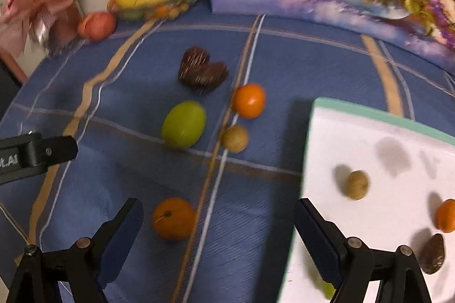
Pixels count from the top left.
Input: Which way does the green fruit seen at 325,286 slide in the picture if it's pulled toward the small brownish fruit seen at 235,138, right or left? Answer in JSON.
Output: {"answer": "left"}
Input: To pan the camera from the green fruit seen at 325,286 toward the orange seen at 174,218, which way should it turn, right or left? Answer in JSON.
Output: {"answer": "left"}
